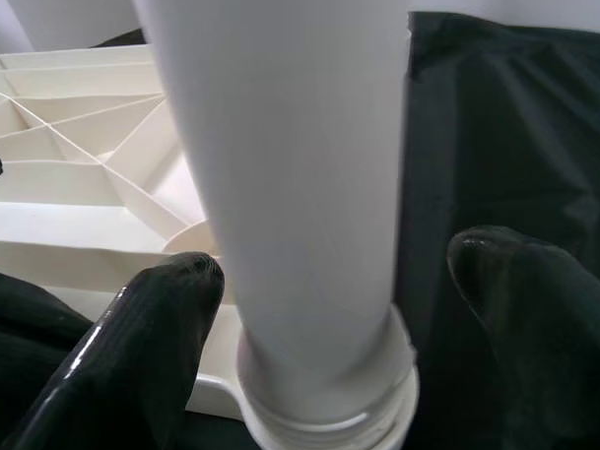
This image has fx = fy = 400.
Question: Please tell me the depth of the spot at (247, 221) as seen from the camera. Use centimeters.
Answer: ~6.4cm.

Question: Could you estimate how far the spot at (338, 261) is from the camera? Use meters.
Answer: ~0.068m.

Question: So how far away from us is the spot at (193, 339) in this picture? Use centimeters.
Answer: ~7.7cm.

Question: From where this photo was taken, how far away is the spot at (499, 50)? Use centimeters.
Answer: ~43.6cm.

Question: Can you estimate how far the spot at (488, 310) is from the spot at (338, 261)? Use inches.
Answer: ~1.5in.

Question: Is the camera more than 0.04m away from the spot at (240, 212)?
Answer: Yes.

